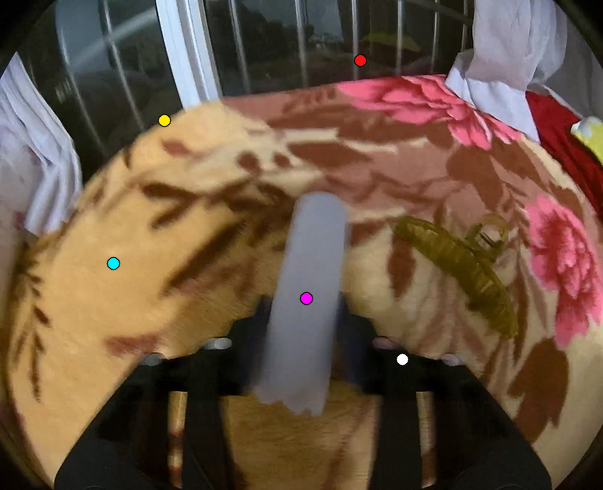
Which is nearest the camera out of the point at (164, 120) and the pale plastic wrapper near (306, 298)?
The pale plastic wrapper near (306, 298).
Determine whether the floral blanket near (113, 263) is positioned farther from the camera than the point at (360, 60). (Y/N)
N.
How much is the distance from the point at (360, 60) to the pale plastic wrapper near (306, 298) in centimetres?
47.1 cm.
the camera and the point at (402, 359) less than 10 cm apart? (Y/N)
Y.
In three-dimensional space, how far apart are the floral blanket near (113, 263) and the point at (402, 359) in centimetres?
20.1 cm.
